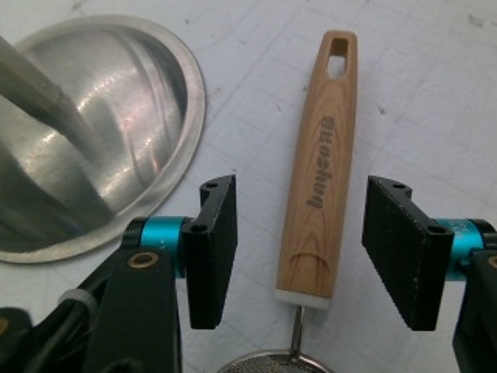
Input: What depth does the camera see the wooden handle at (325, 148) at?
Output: Roughly 5.3 in
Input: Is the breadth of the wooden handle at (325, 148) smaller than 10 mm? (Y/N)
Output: N
